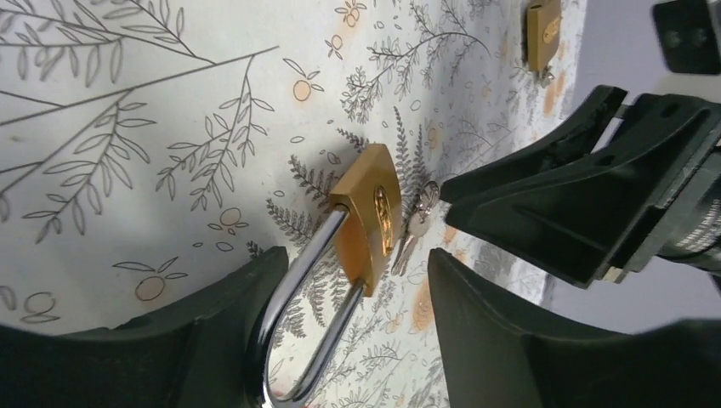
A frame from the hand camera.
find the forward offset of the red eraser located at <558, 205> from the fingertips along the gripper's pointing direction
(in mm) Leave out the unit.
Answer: Not in the image
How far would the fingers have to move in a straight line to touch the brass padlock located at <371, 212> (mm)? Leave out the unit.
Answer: 19
